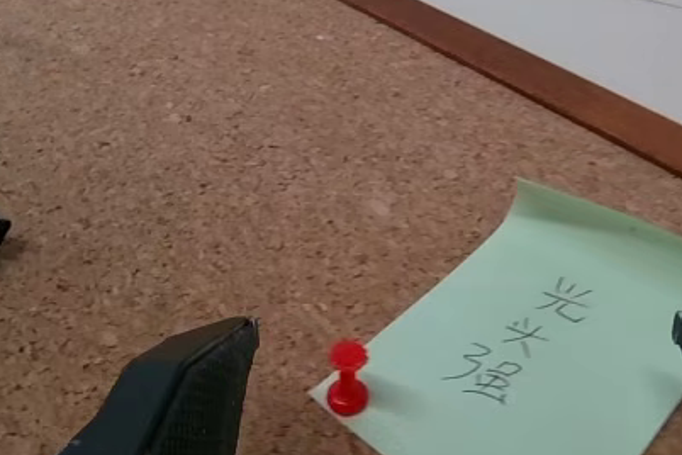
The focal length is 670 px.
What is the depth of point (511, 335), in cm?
12.7
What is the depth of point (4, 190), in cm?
15.6
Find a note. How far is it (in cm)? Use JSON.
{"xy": [552, 389], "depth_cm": 11.8}
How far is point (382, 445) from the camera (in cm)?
11.1
